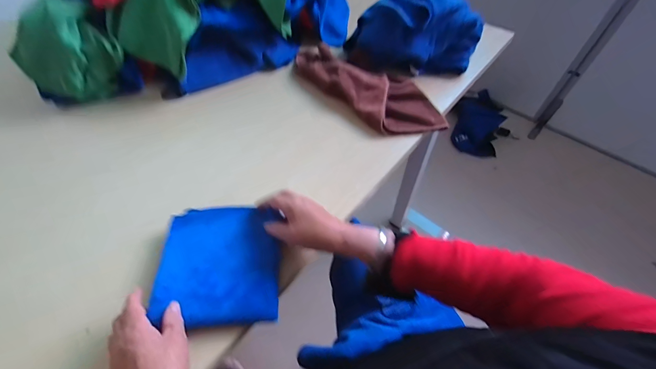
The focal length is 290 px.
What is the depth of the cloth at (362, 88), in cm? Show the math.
Opposite edges: (319, 43), (438, 130)
Real size ≈ 32.4 cm
Apparent size = sqrt((438 - 319)^2 + (130 - 43)^2) = 147 px
Depth = focal length * real size / apparent size = 290 * 32.4 / 147 = 63.9 cm
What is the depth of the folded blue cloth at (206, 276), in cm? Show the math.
Opposite edges: (157, 269), (279, 268)
Real size ≈ 17.3 cm
Apparent size = sqrt((279 - 157)^2 + (269 - 268)^2) = 122 px
Depth = focal length * real size / apparent size = 290 * 17.3 / 122 = 41.1 cm
